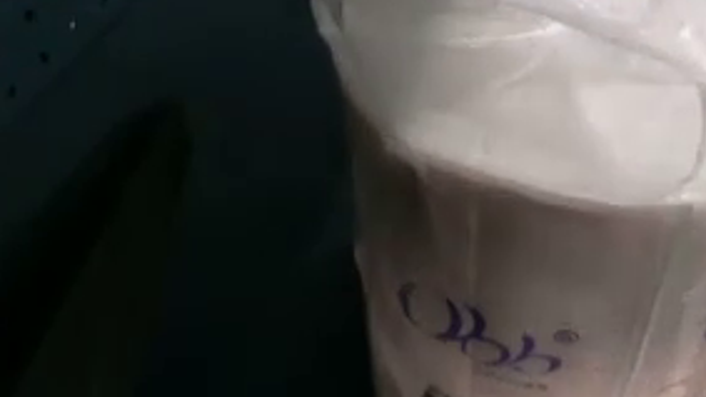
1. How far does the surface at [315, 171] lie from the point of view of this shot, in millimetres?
367 millimetres
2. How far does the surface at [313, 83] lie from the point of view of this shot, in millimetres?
399 millimetres
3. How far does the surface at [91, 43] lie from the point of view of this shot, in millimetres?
431 millimetres
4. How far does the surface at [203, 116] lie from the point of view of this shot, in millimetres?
390 millimetres
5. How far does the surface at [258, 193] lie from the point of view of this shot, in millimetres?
359 millimetres
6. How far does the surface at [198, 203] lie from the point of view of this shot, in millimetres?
356 millimetres
